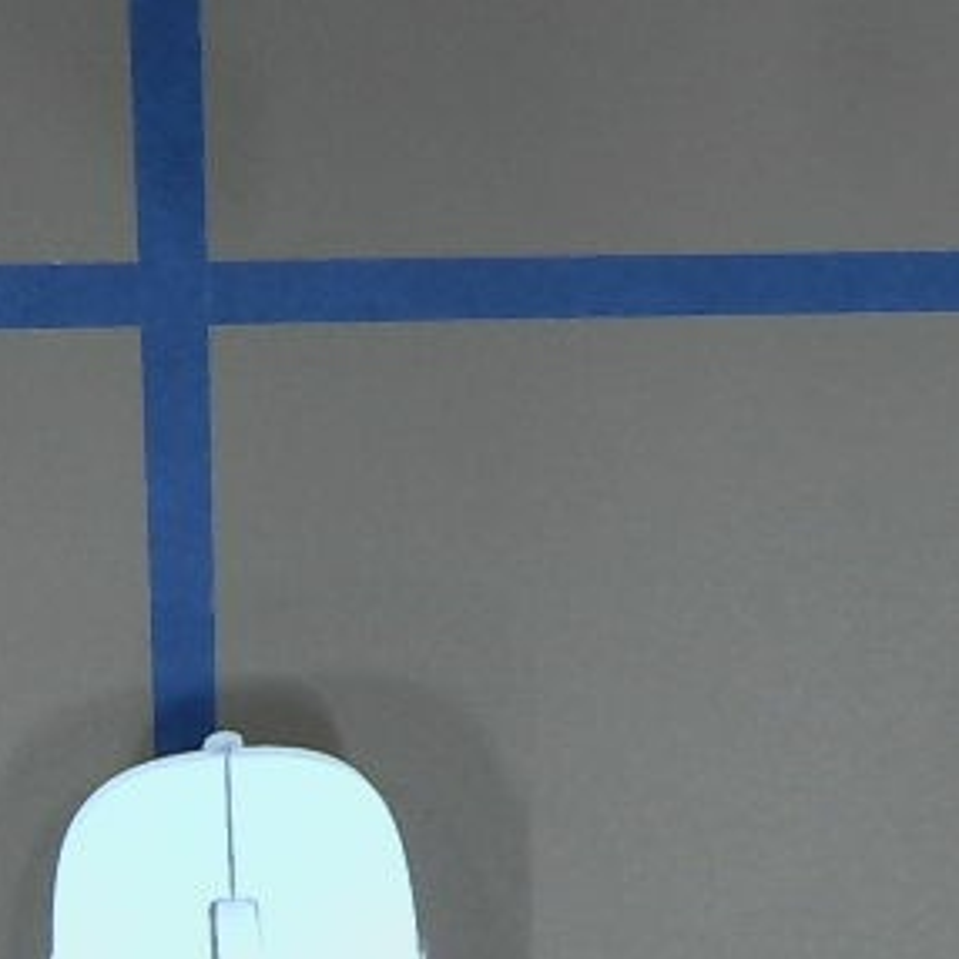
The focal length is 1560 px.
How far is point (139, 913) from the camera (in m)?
0.236
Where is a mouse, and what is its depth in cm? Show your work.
Location: (236, 910)
Opposite edges: (55, 900), (414, 900)
Size in the image = 414 - 55 = 359 px
Physical size ≈ 5.5 cm
Distance = focal length * physical size / size in the image = 1560 * 5.5 / 359 = 23.9 cm
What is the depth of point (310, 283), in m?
0.232
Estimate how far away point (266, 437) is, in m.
0.238
